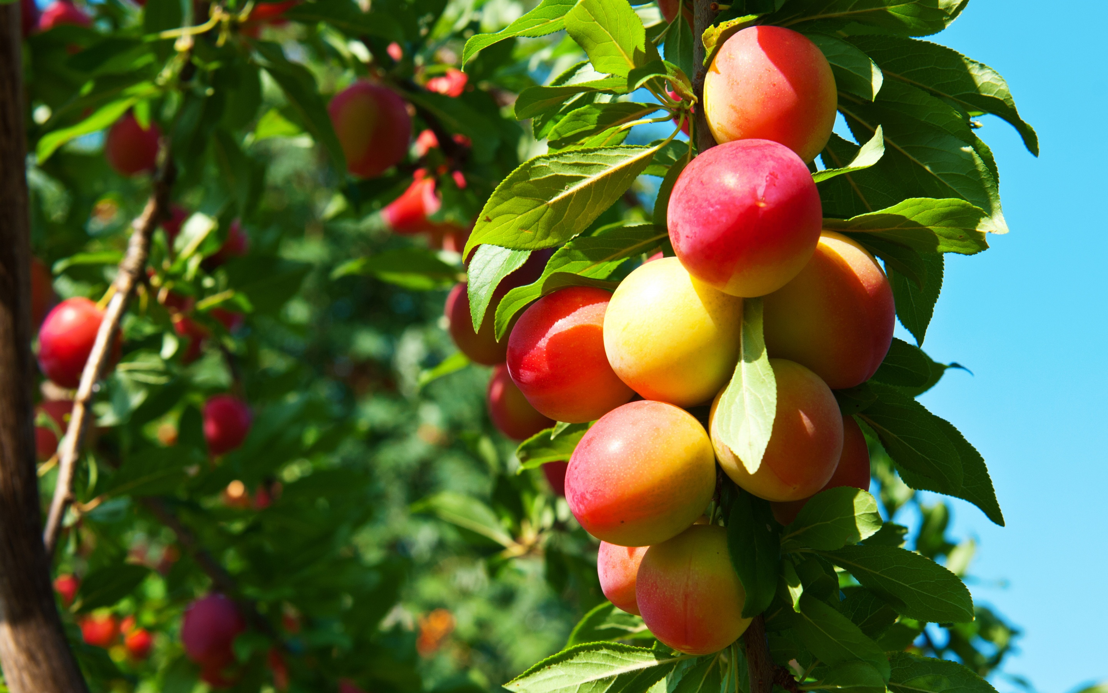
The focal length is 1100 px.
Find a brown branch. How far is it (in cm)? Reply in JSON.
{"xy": [105, 339], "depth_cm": 50.0}
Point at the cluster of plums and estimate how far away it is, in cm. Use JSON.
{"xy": [699, 350], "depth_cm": 26.7}
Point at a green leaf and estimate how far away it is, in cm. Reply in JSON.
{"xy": [556, 195], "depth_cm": 28.7}
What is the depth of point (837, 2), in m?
0.299
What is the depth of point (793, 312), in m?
0.272
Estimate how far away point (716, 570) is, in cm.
26.6
